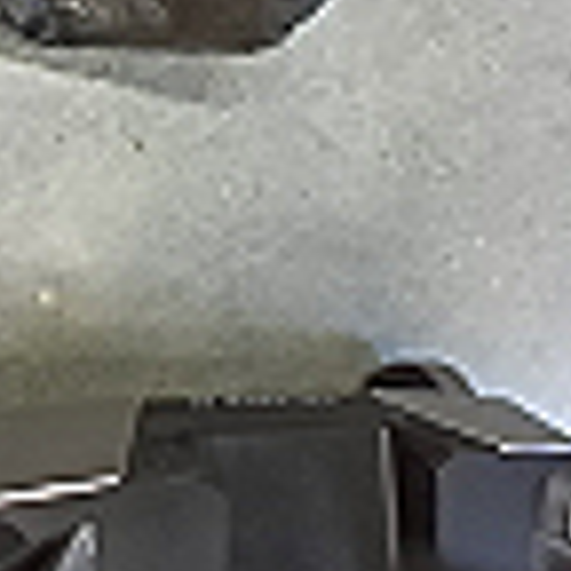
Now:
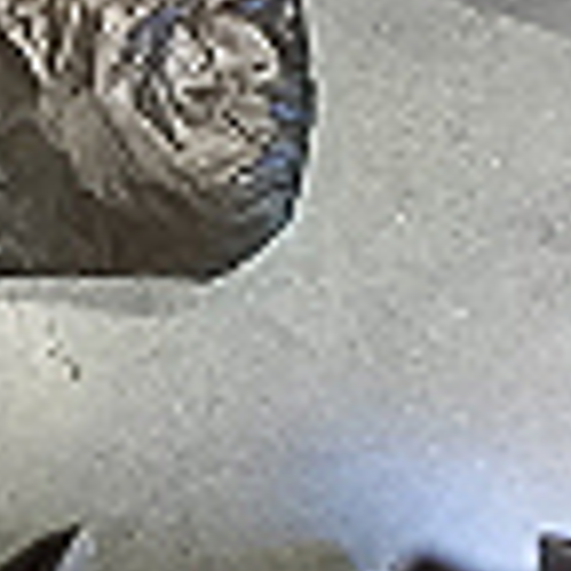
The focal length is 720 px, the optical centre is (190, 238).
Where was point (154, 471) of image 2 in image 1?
[205, 244]
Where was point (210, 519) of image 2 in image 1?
[252, 293]
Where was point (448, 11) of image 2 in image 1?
out of view
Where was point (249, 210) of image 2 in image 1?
out of view
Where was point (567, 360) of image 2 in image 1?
out of view
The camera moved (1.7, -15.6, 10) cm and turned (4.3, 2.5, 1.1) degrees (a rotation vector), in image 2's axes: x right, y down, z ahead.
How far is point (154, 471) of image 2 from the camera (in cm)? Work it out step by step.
In image 1: (205, 244)
Lens distortion: small
Without the rotation = (205, 244) rotated by (-4.3, -2.5, -1.1) degrees = (174, 298)
Disparity in y = 298 − 471 = -173 px
Pixels from centre = 298 − 238 = 60 px
Depth = (focal length × move down − pixels from centre × move ahead) ÷ disparity = (720 × (-15.6) − 60 × 10) ÷ (-173) = (-11232 − 600) ÷ (-173) = -11832 ÷ (-173) = 68.4 cm
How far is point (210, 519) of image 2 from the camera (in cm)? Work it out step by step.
In image 1: (252, 293)
Lens distortion: small
Without the rotation = (252, 293) rotated by (-4.3, -2.5, -1.1) degrees = (222, 347)
Disparity in y = 347 − 519 = -172 px
Pixels from centre = 347 − 238 = 109 px
Depth = (focal length × move down − pixels from centre × move ahead) ÷ disparity = (720 × (-15.6) − 109 × 10) ÷ (-172) = (-11232 − 1090) ÷ (-172) = -12322 ÷ (-172) = 71.6 cm
